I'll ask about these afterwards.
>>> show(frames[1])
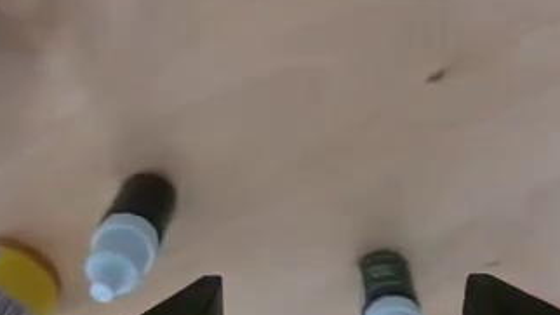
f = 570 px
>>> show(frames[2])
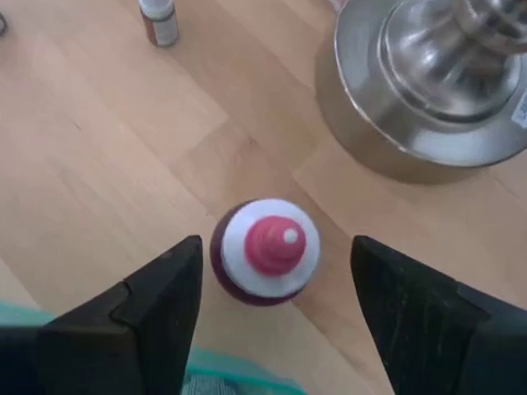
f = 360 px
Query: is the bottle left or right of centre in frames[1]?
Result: left
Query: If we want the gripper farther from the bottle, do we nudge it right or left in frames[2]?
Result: right
